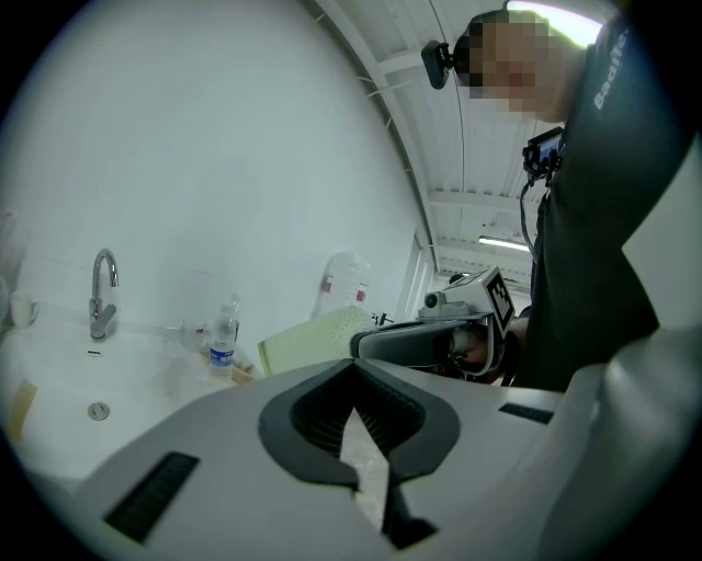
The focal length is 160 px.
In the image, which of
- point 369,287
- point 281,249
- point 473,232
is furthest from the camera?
point 473,232

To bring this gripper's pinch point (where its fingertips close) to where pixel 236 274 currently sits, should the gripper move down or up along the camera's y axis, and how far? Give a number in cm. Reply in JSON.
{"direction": "up", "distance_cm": 7.7}

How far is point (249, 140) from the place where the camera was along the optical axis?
0.487 meters

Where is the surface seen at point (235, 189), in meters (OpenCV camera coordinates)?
(-0.443, -0.352, 0.512)

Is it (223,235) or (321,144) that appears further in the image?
(321,144)

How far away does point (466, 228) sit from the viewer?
304.8cm

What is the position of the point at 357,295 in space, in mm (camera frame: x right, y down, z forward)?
(36, 88, 960)

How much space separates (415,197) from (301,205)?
229.9 cm

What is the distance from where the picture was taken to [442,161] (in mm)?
1725

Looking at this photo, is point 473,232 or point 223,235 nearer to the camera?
point 223,235

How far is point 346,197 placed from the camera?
106.3 cm

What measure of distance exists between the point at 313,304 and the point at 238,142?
0.902 metres

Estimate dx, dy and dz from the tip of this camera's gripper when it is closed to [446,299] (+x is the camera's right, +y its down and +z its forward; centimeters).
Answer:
(11.4, -2.9, 8.2)

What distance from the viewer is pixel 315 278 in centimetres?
98.1

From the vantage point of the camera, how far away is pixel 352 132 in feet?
3.151

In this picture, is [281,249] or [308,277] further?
[308,277]

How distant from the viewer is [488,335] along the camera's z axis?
0.437ft

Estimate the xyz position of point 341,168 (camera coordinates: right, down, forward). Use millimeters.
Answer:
(-60, -739, 964)

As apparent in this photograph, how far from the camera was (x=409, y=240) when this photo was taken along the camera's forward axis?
2512 mm

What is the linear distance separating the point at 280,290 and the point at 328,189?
654mm

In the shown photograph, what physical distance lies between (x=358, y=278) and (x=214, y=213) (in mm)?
763

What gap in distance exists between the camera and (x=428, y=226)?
335.4 cm

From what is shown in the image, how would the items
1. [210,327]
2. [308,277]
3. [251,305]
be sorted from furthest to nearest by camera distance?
1. [308,277]
2. [251,305]
3. [210,327]

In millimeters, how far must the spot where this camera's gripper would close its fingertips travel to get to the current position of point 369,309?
1621

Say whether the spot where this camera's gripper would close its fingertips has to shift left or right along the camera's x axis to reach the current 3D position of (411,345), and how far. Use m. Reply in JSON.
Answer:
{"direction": "right", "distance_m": 0.046}

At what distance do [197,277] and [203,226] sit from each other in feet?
0.606

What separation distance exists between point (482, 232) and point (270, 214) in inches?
157.79
